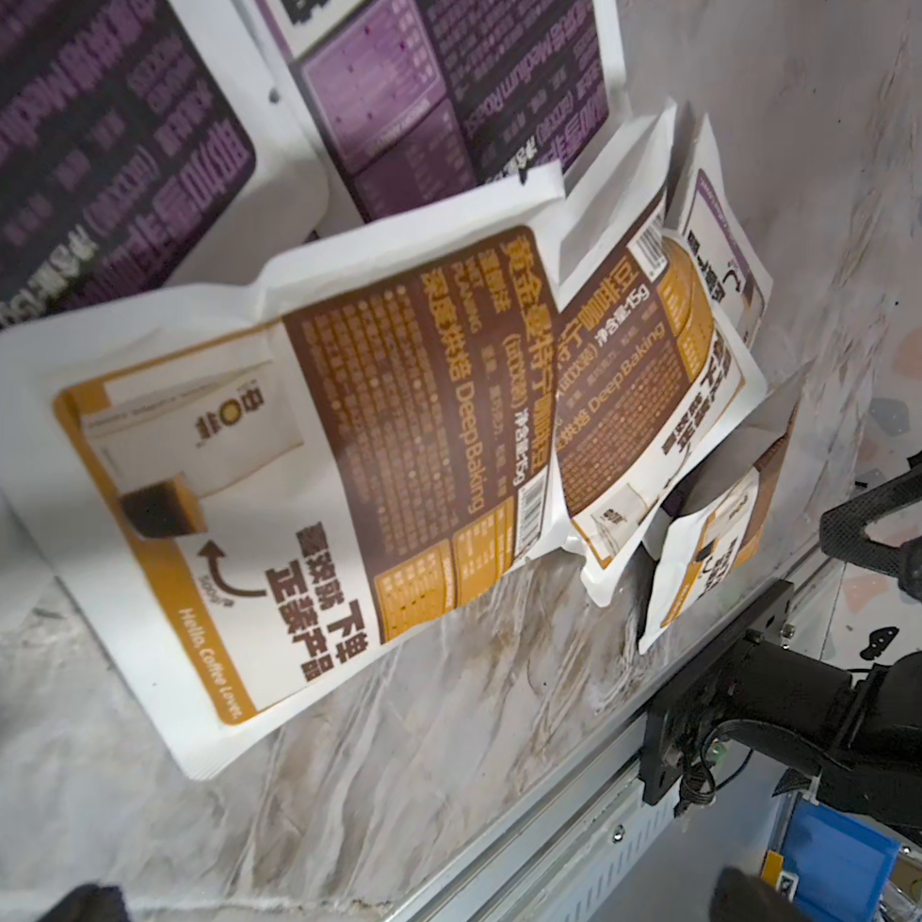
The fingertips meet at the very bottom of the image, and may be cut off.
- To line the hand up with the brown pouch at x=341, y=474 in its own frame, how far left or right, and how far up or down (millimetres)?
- Left: 15 millimetres, up: 46 millimetres.
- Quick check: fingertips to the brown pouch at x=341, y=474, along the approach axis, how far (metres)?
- 0.053 metres.
